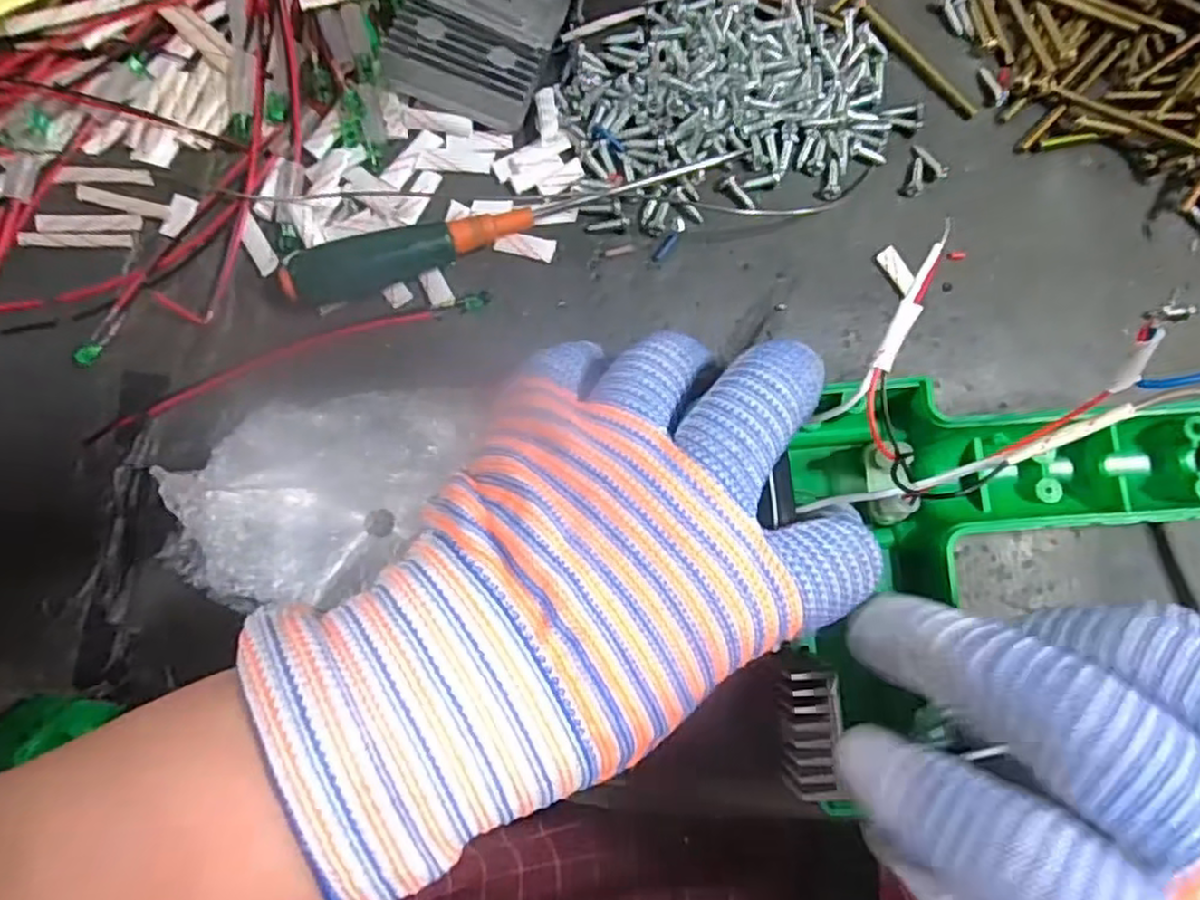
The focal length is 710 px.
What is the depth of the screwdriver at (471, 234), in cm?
22.2
